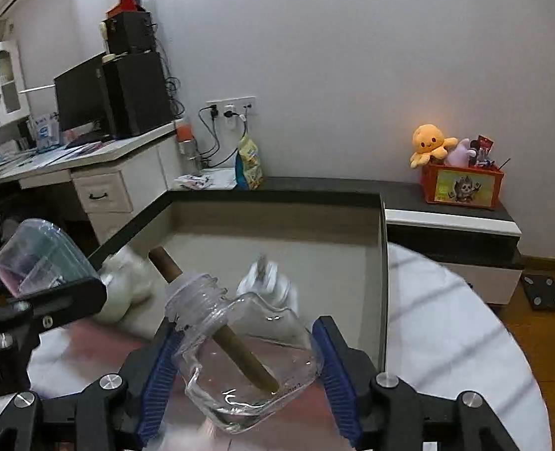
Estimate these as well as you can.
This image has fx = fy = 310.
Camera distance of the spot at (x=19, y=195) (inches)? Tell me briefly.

Looking through the camera, the spot at (x=19, y=195) is about 51.3 in away.

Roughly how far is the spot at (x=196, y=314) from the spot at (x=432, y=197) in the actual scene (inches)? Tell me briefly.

The distance from the spot at (x=196, y=314) to the spot at (x=432, y=197) is 44.7 in.

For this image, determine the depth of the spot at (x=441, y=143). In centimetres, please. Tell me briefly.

In this image, the depth of the spot at (x=441, y=143) is roughly 98.1 cm.

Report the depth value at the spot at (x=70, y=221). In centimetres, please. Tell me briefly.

The spot at (x=70, y=221) lies at roughly 205.9 cm from the camera.

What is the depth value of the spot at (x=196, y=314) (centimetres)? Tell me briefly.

The distance from the camera to the spot at (x=196, y=314) is 10.4 cm.

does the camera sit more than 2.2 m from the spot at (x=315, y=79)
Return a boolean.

false

